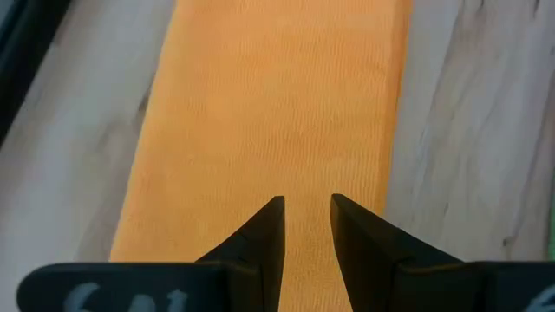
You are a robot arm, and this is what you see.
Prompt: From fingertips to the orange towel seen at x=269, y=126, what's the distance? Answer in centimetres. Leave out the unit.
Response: 6.7

